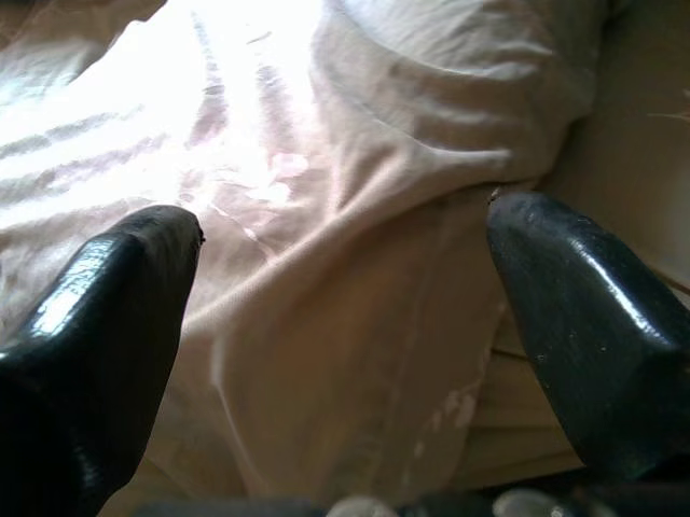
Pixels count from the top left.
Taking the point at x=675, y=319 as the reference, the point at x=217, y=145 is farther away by 17.0 cm.
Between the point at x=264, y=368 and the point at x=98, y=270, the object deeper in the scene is the point at x=264, y=368.
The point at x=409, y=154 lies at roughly 18.3 cm from the camera.
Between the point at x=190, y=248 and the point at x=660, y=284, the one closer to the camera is the point at x=660, y=284.
